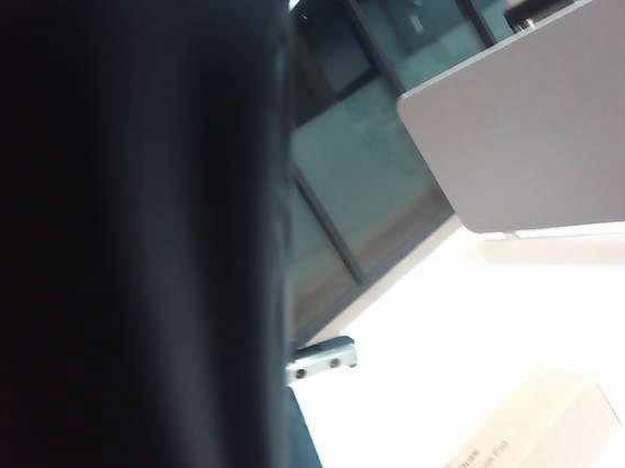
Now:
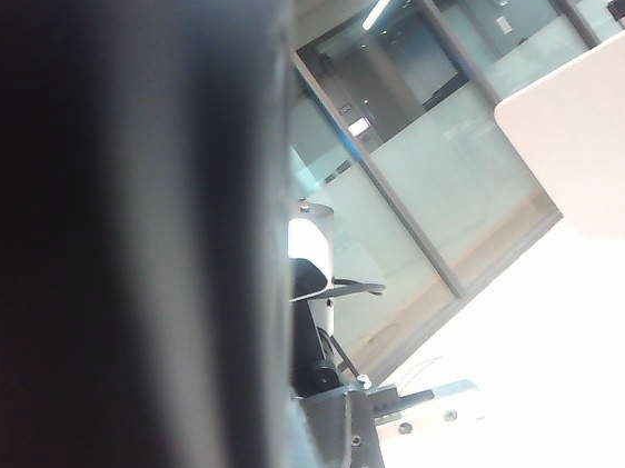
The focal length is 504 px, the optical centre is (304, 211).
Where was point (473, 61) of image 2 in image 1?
[385, 56]
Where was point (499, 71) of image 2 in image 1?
[410, 69]
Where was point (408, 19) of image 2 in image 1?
[328, 7]
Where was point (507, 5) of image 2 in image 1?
[420, 4]
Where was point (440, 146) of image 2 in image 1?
[351, 136]
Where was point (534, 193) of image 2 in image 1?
[433, 187]
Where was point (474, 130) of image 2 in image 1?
[383, 123]
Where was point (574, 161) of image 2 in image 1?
[465, 156]
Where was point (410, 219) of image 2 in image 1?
[319, 206]
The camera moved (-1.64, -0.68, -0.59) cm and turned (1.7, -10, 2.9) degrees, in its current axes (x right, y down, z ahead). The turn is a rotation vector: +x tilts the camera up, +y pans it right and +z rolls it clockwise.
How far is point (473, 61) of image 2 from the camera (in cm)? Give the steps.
Match in image 1: (385, 56)
Lens distortion: small
With the camera's turn undone = (385, 56) rotated by (-1.7, 10, -2.9) degrees = (470, 60)
Disparity in x = 470 - 473 = -3 px, too small to triangulate
Depth ~ 340.2 cm
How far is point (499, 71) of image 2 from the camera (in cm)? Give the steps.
Match in image 1: (410, 69)
Lens distortion: small
With the camera's turn undone = (410, 69) rotated by (-1.7, 10, -2.9) degrees = (498, 70)
Disparity in x = 498 - 499 = -1 px, too small to triangulate
Depth ~ 340.2 cm
